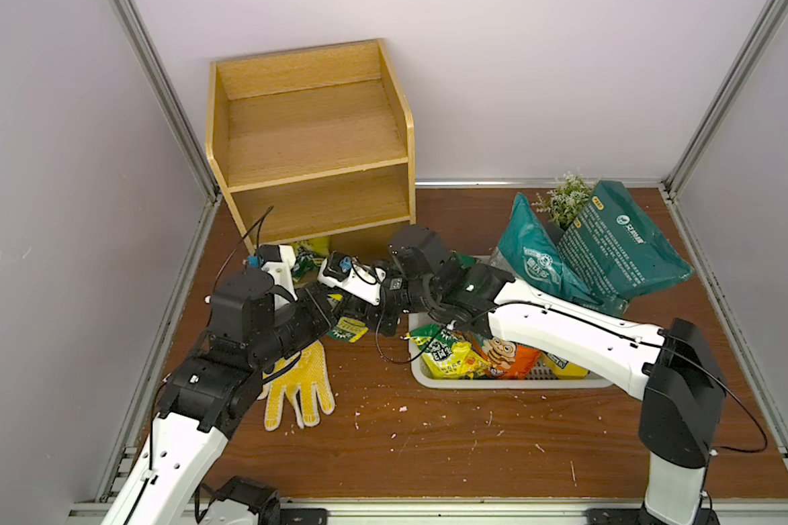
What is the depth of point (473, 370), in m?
0.85
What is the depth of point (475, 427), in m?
0.86
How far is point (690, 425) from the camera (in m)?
0.46
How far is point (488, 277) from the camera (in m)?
0.60
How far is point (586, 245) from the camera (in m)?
0.82
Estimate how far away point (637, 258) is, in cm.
75.2
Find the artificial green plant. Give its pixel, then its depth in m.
(564, 203), 0.964 m
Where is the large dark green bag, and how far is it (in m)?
(615, 250), 0.775 m
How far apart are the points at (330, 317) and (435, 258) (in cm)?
15.7
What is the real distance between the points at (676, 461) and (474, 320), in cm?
24.9
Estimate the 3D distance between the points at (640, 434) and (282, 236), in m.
0.67
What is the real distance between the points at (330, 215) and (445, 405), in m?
0.42
